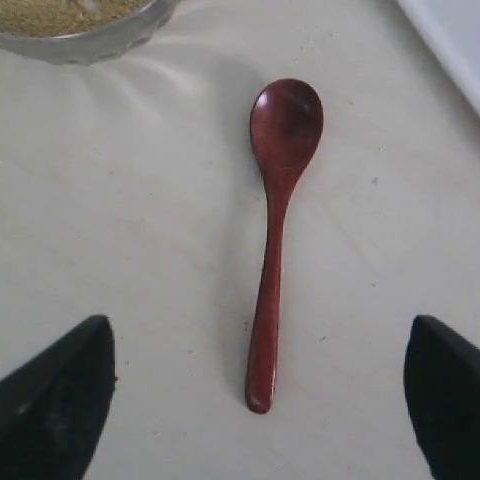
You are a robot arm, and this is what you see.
Of two statements, 'the round metal bowl at 105,42 is left of the centre' and 'the round metal bowl at 105,42 is right of the centre', which is true, the second or the first?
The first.
Laying a cloth over one half of the frame, right or left, which half leaves the part of the round metal bowl at 105,42 uncovered?
Right.
